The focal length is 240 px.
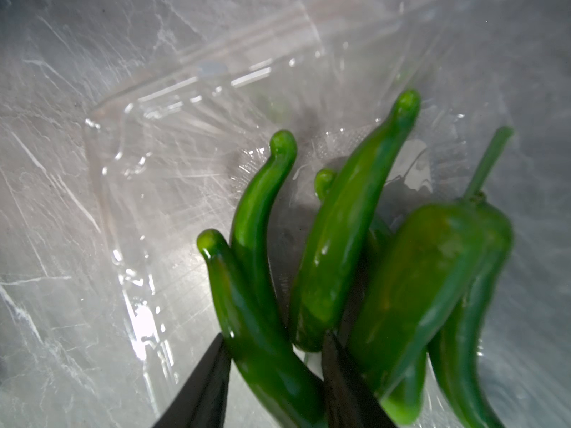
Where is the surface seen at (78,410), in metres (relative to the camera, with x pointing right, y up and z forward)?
(-0.152, -0.134, 0.172)

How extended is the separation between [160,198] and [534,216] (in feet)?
0.553

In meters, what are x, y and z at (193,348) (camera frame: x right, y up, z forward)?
(-0.055, -0.075, 0.142)

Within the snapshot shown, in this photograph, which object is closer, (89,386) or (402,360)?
(402,360)

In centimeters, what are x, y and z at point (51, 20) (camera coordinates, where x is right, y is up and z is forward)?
(-12.7, 9.8, 12.2)

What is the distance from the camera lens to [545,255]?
100 millimetres

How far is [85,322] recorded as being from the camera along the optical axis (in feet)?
0.509

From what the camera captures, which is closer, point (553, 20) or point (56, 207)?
point (553, 20)

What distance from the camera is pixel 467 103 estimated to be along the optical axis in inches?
3.76

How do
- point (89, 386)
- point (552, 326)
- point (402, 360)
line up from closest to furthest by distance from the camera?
point (402, 360) < point (552, 326) < point (89, 386)

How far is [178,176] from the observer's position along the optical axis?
12.4 centimetres

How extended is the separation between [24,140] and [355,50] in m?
0.195

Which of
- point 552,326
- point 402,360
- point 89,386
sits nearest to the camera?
point 402,360

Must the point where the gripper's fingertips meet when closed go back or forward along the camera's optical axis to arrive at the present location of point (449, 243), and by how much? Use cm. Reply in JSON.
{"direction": "back", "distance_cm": 1.9}

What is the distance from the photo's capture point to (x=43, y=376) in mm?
173

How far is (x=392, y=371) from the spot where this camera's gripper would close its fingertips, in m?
0.042

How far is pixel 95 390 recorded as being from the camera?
165 millimetres

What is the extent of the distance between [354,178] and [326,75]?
0.046 meters

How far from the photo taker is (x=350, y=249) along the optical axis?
0.299 feet

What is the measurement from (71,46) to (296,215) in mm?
147

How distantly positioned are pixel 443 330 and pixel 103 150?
183mm

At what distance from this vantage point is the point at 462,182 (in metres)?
0.100

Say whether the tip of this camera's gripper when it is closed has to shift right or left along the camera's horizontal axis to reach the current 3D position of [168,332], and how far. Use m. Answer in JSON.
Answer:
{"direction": "left", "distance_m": 0.067}

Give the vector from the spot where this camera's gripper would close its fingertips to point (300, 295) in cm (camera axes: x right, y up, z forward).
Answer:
(1.0, 1.8, 0.1)

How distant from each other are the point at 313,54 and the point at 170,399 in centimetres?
20.1

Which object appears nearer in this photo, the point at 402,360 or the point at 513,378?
the point at 402,360

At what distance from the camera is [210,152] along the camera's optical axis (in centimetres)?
11.8
